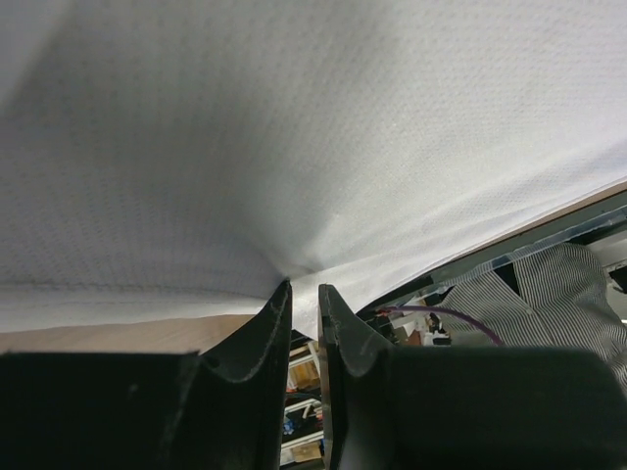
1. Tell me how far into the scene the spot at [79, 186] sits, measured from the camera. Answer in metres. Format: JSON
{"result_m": 0.089}
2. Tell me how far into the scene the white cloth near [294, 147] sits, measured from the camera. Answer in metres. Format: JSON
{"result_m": 0.102}
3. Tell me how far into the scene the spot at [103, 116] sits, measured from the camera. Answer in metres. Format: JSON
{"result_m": 0.077}
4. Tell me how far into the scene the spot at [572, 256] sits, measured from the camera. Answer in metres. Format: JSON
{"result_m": 1.007}
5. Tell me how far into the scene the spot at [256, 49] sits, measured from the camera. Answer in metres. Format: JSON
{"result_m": 0.074}
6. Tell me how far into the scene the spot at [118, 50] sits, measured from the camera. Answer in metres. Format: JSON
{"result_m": 0.066}
